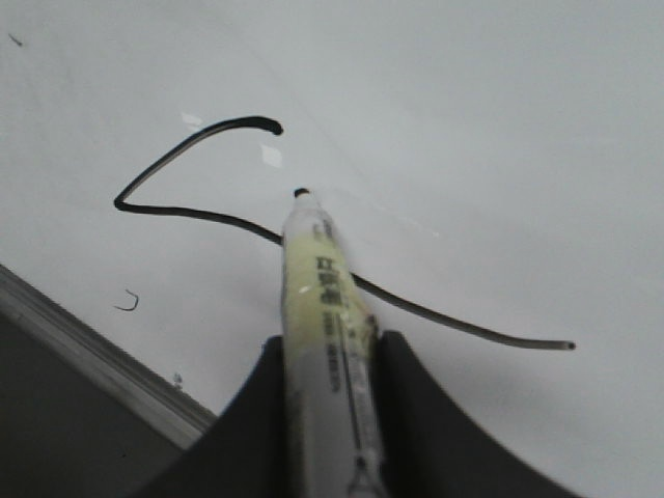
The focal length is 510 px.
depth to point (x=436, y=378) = 16.1 cm.
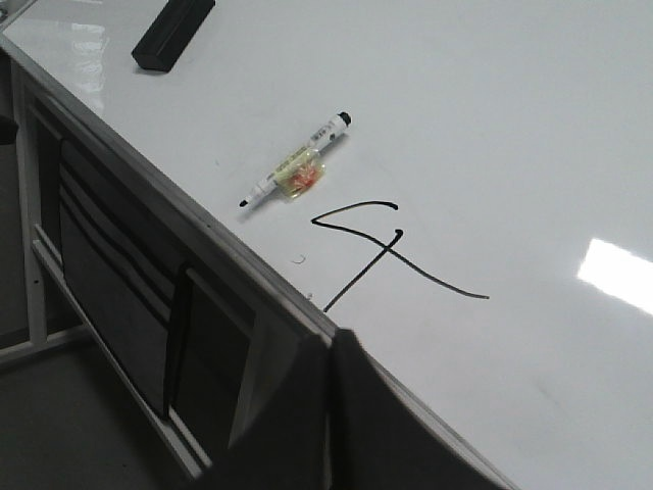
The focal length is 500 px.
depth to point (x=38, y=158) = 97.2 cm.
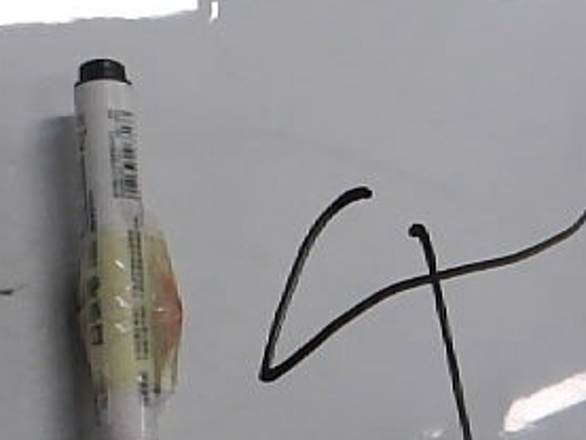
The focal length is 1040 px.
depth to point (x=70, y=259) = 31.1 cm.
